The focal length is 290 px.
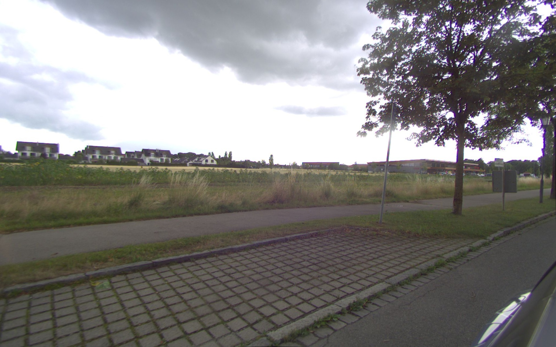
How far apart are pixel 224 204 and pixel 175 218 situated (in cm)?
191

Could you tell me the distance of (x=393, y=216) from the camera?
7958 millimetres

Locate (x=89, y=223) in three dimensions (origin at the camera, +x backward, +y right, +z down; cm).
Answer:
(-644, -413, 116)

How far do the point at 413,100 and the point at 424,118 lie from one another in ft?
8.48

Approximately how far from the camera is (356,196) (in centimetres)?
1297

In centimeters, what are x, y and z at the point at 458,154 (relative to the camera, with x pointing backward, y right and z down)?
(-877, 561, -47)

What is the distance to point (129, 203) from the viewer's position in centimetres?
805

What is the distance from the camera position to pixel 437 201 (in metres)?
14.0

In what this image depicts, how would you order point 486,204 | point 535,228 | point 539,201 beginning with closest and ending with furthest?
point 535,228, point 486,204, point 539,201

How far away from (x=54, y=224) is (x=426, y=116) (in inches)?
397

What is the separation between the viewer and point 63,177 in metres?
19.8

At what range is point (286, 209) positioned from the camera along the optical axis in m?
9.15

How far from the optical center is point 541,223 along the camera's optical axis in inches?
324

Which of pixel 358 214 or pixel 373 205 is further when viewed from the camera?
pixel 373 205

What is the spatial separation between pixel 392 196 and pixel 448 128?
4706 mm

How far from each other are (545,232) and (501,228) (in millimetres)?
1187

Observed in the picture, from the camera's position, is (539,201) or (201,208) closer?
(201,208)

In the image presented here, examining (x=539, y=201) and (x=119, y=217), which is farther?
(x=539, y=201)

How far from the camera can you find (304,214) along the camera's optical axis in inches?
312

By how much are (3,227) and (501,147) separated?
971 inches

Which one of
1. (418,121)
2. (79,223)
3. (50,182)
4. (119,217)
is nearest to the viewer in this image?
(79,223)

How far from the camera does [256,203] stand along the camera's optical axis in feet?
32.0

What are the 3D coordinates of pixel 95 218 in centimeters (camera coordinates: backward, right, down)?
(-673, -418, 108)
